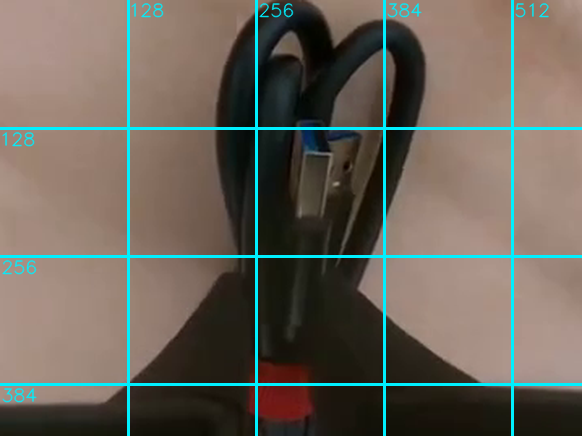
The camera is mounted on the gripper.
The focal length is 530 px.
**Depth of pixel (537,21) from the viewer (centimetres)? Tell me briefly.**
About 10.6 cm.

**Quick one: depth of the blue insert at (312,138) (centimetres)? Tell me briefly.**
Looks like 8.9 cm.

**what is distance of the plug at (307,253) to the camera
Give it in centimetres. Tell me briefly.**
Close to 9.4 cm.

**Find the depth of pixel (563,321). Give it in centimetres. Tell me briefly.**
I'd say 13.5 cm.

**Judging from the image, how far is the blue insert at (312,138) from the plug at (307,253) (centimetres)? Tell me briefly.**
Around 2.0 cm, point to point.

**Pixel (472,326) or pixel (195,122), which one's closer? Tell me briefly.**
Pixel (195,122).

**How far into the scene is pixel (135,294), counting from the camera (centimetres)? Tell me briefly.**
11.2 cm from the camera.

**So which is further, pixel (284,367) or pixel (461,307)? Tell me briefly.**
It's pixel (461,307).

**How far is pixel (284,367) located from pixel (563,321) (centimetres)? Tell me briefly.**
Just about 7.9 cm.

